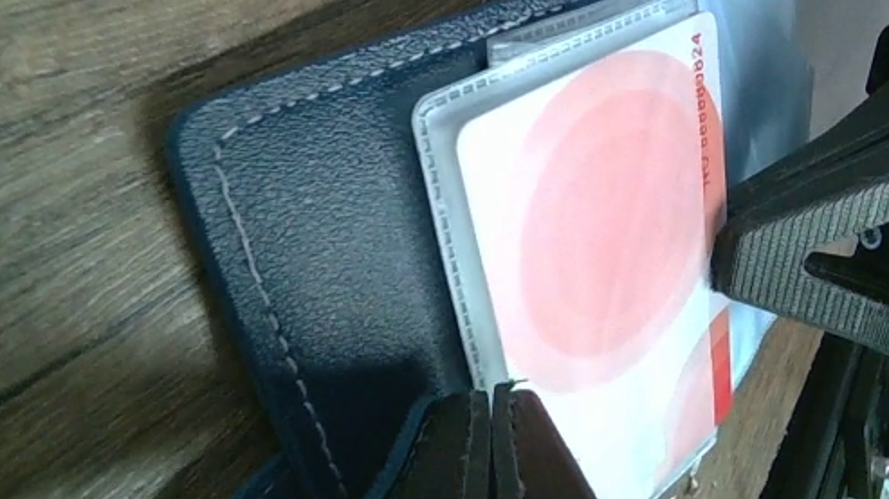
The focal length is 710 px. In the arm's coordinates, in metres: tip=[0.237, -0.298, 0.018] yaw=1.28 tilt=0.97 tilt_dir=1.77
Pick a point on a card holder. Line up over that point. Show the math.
Card holder: pixel (296, 175)
Going straight down, the gripper lands at: (427, 415)
Gap right in the picture: about -0.026 m
Gap up in the picture: about 0.036 m
Picture right, in the arm's axes = (cos(yaw), sin(yaw)) = (cos(1.28), sin(1.28)) = (0.287, 0.958)
Picture up, in the arm's axes = (-sin(yaw), cos(yaw)) = (-0.958, 0.287)
Move = gap right * picture right + gap up * picture up = -0.026 * (0.287, 0.958) + 0.036 * (-0.958, 0.287) = (-0.042, -0.015) m
Target = tip + move = (0.237, -0.298) + (-0.042, -0.015) = (0.195, -0.313) m
Distance to move = sqrt((-0.042)^2 + (-0.015)^2) = 0.045 m
Already lined up (within 0.02 m)? 0.045 >= 0.02, so no
